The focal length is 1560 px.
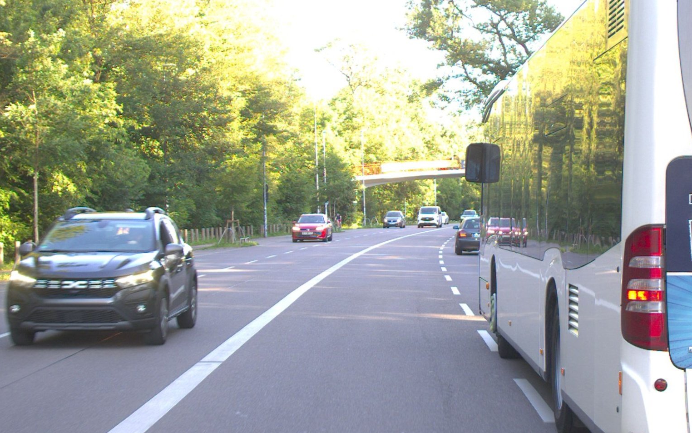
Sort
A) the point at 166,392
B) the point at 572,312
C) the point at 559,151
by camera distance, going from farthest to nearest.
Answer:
the point at 166,392 → the point at 559,151 → the point at 572,312

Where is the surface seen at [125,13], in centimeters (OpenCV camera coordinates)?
(-919, -838, 6491)

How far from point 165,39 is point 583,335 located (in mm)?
59134

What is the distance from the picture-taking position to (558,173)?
11425 mm

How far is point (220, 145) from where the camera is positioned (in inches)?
2823

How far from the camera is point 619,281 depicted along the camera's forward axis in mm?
7557

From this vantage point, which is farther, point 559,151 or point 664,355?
point 559,151

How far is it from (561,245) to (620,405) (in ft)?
10.2

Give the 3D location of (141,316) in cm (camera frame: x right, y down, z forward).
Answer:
(-235, 115, 1790)

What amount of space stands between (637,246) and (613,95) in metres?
1.22

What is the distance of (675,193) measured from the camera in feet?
21.8

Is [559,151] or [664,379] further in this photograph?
[559,151]

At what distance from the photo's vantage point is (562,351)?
1077 centimetres

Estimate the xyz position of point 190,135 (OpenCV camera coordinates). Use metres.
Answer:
(-6.73, -3.48, 67.63)

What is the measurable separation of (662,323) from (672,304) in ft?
0.30

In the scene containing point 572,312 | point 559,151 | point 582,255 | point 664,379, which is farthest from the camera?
point 559,151

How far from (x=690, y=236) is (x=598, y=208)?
8.04ft

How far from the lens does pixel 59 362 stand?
54.5ft

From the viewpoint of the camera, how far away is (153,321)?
17.9 metres

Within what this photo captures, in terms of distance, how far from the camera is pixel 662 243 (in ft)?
21.9

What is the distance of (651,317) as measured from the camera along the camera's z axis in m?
6.92

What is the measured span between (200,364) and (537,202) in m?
4.71

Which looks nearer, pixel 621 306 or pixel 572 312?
pixel 621 306
